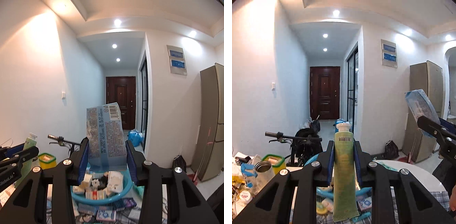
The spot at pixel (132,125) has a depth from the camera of 4.1 metres.
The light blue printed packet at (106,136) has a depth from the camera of 0.1 metres.
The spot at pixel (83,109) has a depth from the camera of 2.1 metres.
